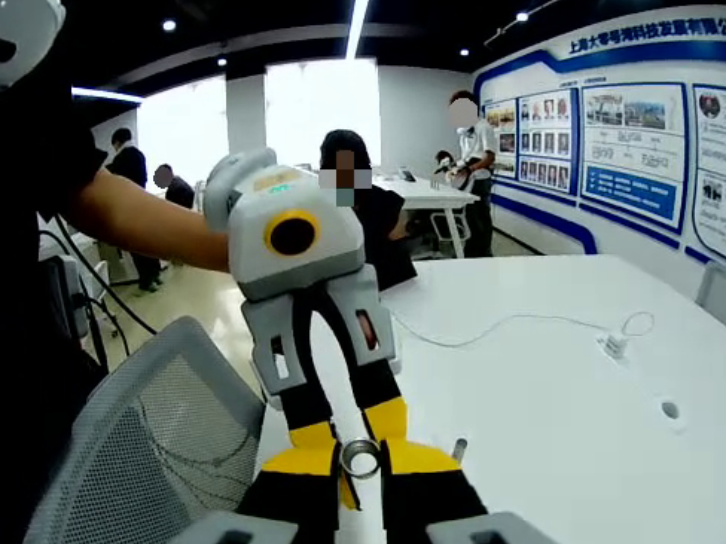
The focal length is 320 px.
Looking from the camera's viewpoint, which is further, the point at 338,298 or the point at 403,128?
the point at 403,128

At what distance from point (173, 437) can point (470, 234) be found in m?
2.737

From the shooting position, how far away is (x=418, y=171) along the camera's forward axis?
465.9 cm

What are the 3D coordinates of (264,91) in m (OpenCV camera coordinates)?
(-1.504, -2.809, 4.093)

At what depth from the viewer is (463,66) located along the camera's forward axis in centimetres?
411.0

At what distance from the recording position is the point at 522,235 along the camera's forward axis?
361.6cm

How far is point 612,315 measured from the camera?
0.552m

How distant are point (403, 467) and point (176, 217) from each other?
318mm

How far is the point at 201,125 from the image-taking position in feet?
13.583

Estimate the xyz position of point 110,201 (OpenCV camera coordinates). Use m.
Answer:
(-0.296, -0.090, 0.275)

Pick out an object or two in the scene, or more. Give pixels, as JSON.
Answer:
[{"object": "spring", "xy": [357, 455]}]

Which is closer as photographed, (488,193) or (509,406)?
(509,406)

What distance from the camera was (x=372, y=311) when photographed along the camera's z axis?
17.5 cm

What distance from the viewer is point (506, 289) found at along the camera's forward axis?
0.705 m

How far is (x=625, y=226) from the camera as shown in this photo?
1876 millimetres

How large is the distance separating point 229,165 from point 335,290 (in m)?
0.098

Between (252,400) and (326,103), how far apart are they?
15.605 feet

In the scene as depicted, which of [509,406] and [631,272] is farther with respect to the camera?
[631,272]
